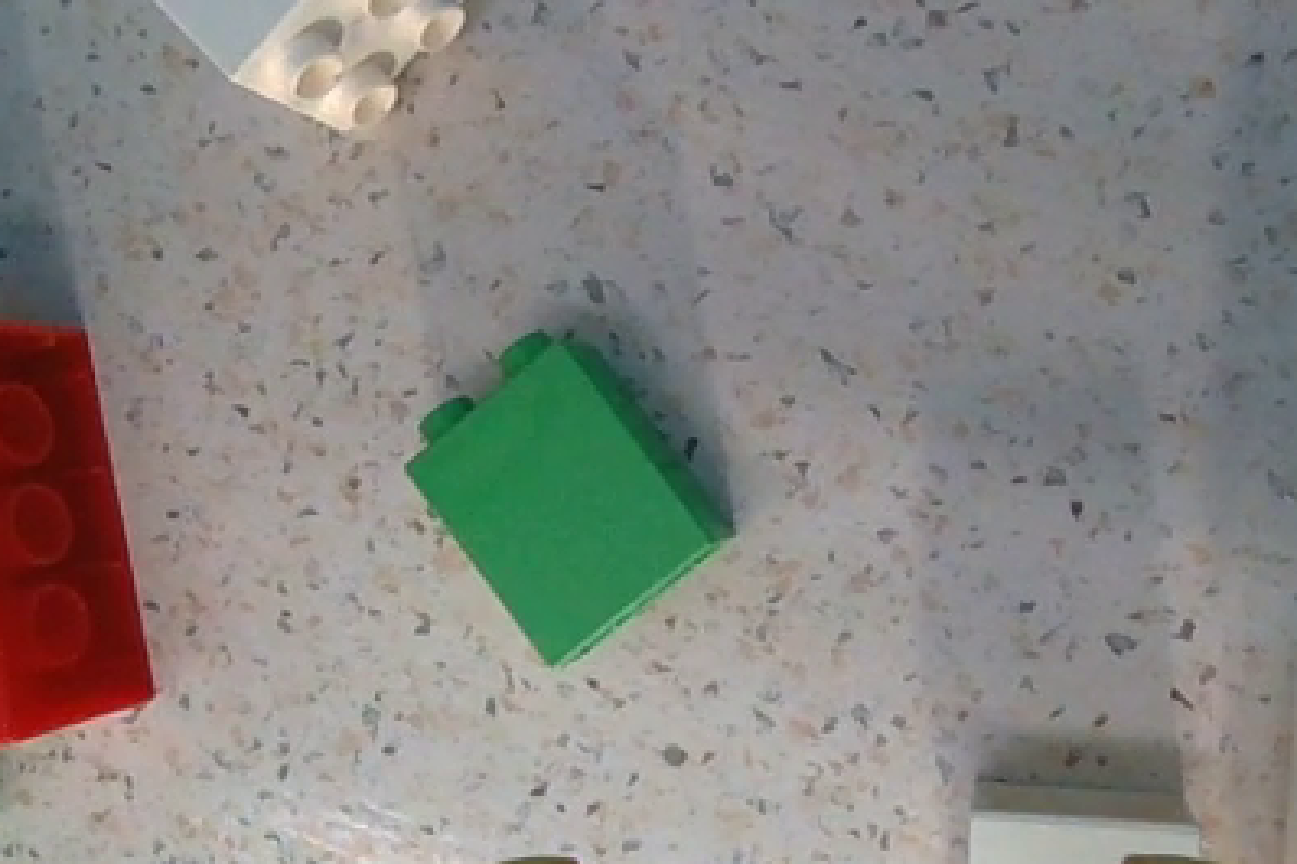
Teleop here, how wide is the green lego at pixel column 552, row 484 so I can set the jaws?
Answer: Approximately 1.3 inches
distance from camera to the green lego at pixel column 552, row 484?
Answer: Approximately 7.3 inches
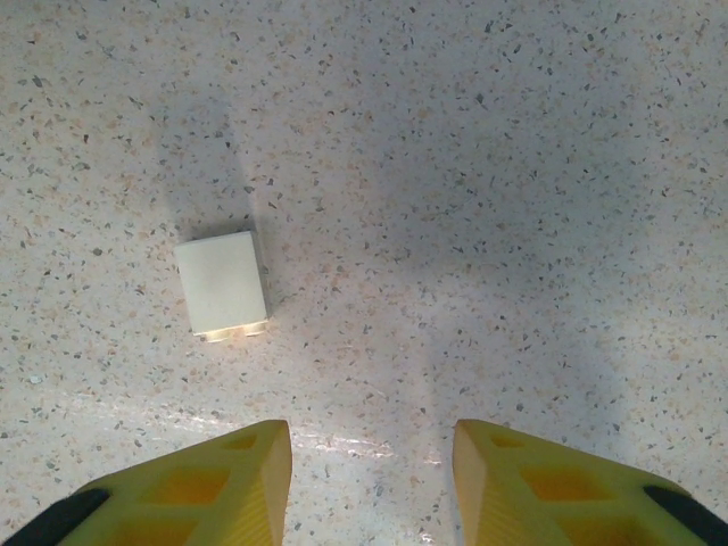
Teleop here, how wide is the small cream plastic building brick so I can set the jaws?
Answer: Approximately 1.2 inches
distance from camera to the small cream plastic building brick?
Answer: Approximately 7.1 inches
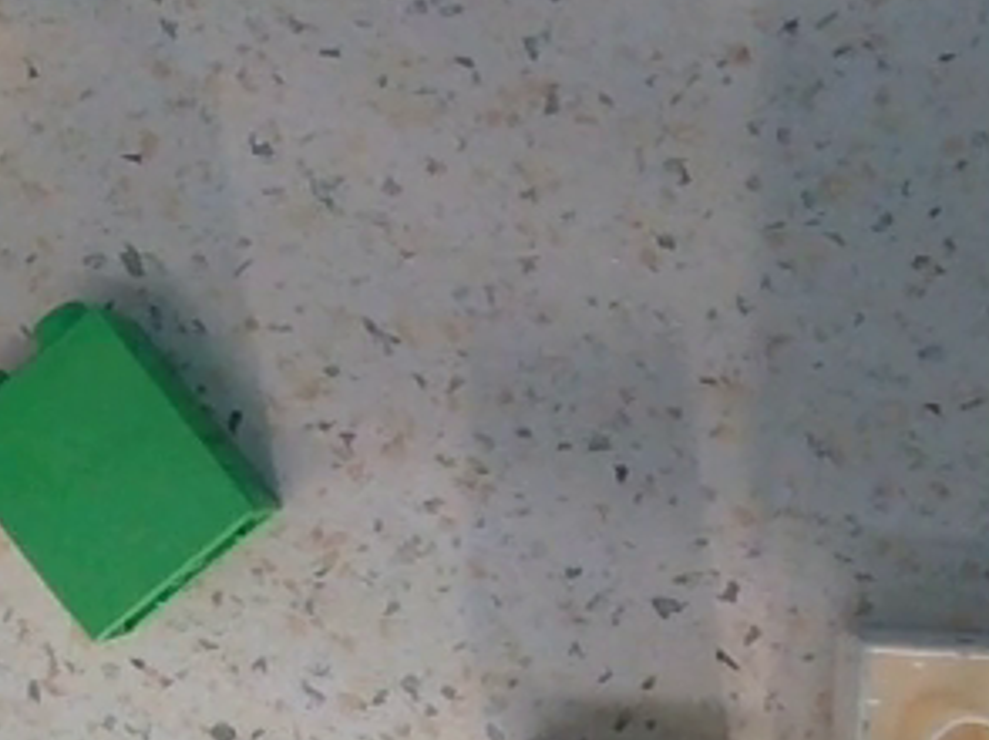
distance from camera to the green lego at pixel column 102, row 469?
Answer: Approximately 7.4 inches
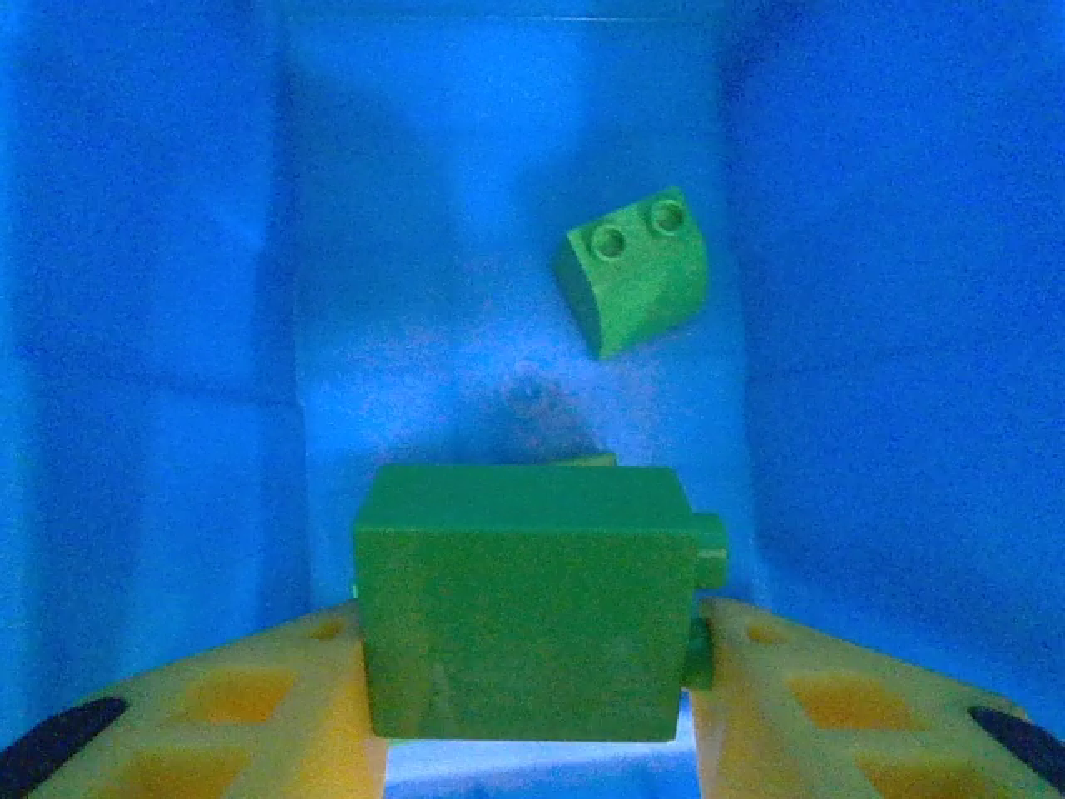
distance from camera to the green brick at pixel column 629, row 267?
Answer: Approximately 6.3 inches
